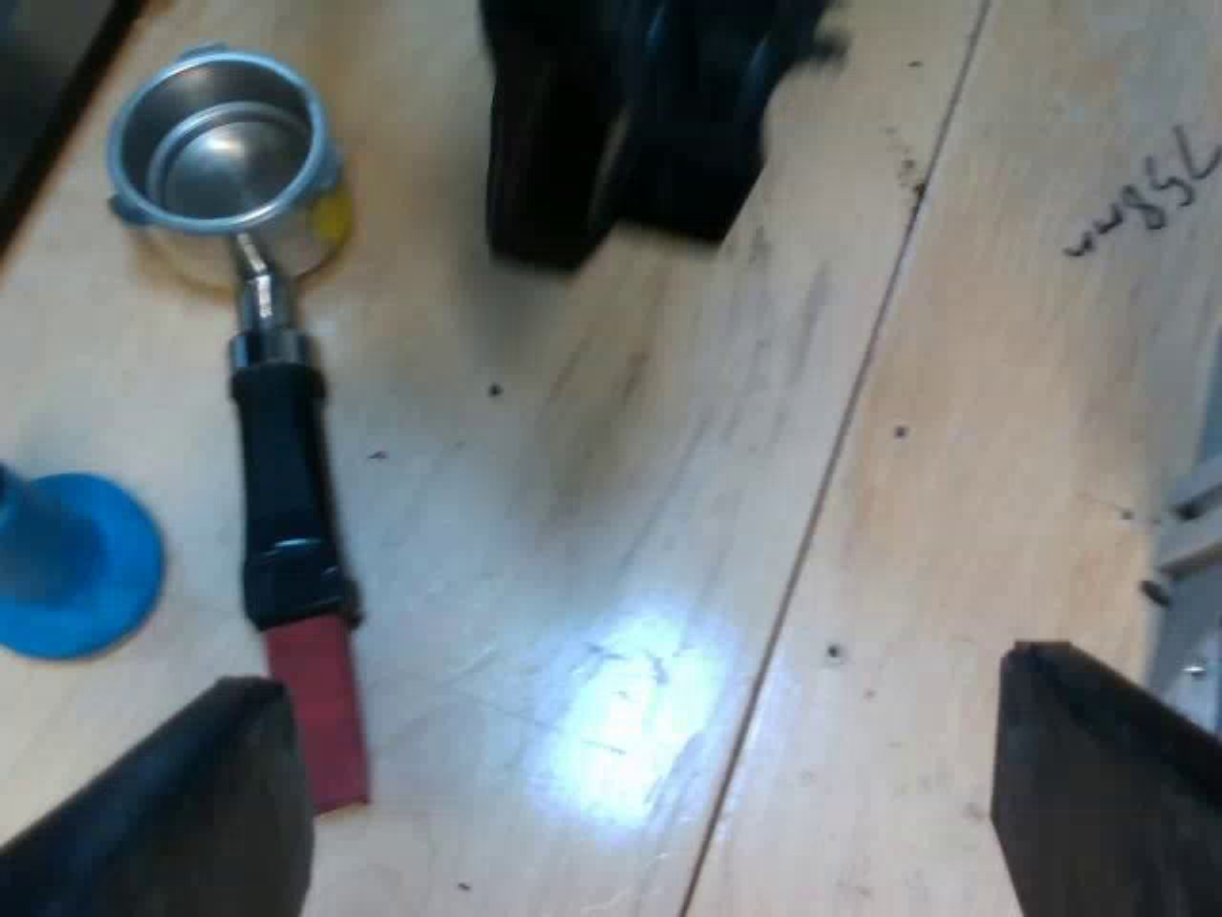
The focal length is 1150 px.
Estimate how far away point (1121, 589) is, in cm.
33.5
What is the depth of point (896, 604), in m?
0.33
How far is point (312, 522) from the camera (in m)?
0.30
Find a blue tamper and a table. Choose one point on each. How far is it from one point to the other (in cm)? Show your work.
Blue tamper: pixel (77, 564), depth ≈ 29.0 cm
Table: pixel (631, 574), depth ≈ 32.8 cm
Offset in the image plane ≈ 13.8 cm
Depth offset = 32.8 - 29.0 = 3.8 cm
Total distance = sqrt(offset in the image plane^2 + depth offset^2) = sqrt(13.8^2 + 3.8^2) = 14.3 cm
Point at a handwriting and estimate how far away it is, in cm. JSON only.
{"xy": [1146, 191], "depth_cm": 37.4}
